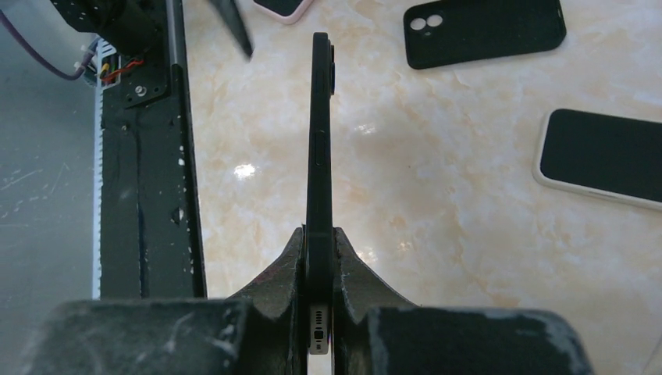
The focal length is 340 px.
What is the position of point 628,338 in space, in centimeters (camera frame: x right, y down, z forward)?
(22.8, 11.4, 25.6)

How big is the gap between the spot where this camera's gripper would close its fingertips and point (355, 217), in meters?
0.187

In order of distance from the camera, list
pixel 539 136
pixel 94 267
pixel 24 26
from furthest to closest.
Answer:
1. pixel 24 26
2. pixel 94 267
3. pixel 539 136

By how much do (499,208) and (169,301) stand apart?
0.317 metres

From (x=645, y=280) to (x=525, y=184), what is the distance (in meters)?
0.112

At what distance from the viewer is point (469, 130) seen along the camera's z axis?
33.0cm

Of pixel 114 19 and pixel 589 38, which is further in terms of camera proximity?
pixel 114 19

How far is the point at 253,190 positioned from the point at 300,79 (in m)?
0.141

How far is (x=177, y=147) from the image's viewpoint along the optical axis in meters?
0.409

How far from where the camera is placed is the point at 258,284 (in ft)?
0.283

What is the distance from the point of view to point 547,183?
0.294 metres

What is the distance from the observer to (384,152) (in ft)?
1.130

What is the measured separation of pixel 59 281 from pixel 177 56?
315 mm

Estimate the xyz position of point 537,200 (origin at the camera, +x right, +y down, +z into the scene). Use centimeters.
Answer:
(18.3, 0.9, 29.8)

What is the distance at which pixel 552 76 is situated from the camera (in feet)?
1.062

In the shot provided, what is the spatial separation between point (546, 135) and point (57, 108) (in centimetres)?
61.5

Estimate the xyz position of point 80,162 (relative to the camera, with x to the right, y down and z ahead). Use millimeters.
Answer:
(-328, -35, 436)

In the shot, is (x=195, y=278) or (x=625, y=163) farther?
(x=195, y=278)

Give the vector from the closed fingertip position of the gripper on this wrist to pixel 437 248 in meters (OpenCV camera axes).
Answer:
(0.101, 0.033, 0.159)

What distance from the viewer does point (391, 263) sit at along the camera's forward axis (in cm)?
31.4

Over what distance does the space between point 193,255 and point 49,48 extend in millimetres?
434

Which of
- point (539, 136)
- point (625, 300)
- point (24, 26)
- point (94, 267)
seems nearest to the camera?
point (625, 300)

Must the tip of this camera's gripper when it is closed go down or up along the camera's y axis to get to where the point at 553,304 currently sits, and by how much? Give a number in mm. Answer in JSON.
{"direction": "down", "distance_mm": 73}

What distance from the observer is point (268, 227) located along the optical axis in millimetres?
354

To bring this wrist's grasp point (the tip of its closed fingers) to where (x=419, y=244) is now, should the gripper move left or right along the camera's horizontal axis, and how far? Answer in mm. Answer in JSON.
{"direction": "right", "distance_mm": 86}

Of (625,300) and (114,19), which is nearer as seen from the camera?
(625,300)

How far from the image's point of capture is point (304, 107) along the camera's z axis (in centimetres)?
38.2
